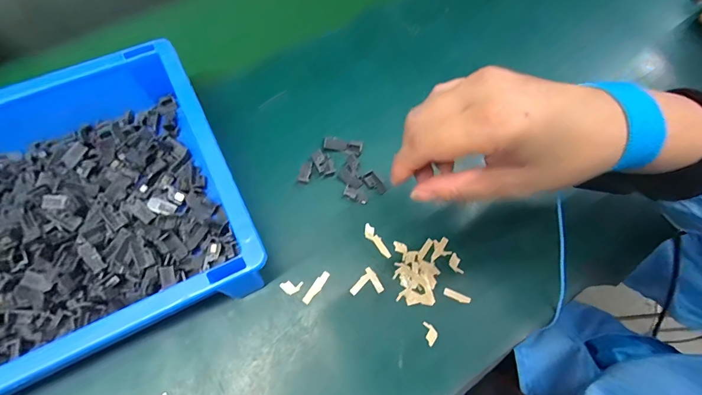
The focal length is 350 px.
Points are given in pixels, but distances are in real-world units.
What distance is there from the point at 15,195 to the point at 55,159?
37 mm

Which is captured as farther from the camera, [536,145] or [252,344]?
[252,344]

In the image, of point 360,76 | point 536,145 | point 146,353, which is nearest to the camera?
point 536,145

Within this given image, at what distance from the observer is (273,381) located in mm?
259

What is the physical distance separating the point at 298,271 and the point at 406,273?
89 mm

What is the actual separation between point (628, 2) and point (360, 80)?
47.9 cm

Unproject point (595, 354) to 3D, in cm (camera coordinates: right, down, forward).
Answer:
(22.9, 14.7, 33.1)

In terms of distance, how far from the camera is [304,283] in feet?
0.929

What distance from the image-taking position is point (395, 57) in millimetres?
371

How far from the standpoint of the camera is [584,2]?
637 millimetres

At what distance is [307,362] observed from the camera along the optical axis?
26.6cm

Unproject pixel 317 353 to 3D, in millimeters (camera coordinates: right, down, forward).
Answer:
(-26, 119, 269)

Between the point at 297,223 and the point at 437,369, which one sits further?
the point at 297,223

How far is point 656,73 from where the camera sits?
0.425m

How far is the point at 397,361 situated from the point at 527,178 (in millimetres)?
171

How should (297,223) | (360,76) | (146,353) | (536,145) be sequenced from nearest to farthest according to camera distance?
(536,145)
(146,353)
(297,223)
(360,76)

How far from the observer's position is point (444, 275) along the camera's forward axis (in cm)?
29.5

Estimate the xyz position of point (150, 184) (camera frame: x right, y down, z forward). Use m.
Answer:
(-0.159, -0.010, 0.280)

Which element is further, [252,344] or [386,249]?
[386,249]

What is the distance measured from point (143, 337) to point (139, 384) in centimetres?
3.1

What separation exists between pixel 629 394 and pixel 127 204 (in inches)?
13.97

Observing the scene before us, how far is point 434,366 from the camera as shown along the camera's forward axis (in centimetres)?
27.0

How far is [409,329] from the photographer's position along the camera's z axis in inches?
10.95
